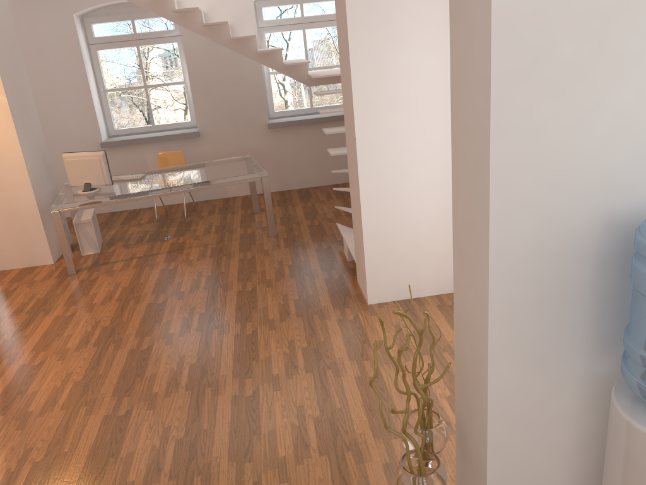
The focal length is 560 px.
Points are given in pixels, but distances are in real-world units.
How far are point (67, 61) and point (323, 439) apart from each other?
251 inches

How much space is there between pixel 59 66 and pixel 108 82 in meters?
2.13

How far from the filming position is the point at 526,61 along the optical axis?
161cm

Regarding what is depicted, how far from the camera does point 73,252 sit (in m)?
6.52

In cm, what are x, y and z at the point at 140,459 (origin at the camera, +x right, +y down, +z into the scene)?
(-101, 120, 310)

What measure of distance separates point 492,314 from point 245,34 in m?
6.52

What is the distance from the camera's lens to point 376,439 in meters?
3.07

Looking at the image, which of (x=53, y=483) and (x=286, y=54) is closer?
(x=53, y=483)

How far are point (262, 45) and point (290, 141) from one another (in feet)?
4.52

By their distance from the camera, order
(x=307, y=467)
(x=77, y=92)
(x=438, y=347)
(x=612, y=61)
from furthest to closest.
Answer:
(x=77, y=92)
(x=438, y=347)
(x=307, y=467)
(x=612, y=61)

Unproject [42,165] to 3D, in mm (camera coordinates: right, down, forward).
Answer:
(-3139, -865, 6263)

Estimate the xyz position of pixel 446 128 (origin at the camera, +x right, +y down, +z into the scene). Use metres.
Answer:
(0.92, -0.85, 4.16)

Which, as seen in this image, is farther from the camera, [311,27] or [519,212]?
[311,27]

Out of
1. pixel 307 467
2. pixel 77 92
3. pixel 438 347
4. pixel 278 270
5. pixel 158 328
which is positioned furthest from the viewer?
pixel 77 92

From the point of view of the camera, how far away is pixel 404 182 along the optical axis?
14.0 ft

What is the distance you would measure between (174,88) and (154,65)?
48 centimetres

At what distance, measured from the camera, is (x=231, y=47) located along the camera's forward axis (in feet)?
22.5

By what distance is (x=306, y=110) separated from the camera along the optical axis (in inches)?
323

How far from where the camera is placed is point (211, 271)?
5.57 meters

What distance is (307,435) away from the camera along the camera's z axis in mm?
3155

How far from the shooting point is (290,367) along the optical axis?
381 cm

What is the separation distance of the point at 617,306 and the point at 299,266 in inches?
147

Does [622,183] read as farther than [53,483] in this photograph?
No
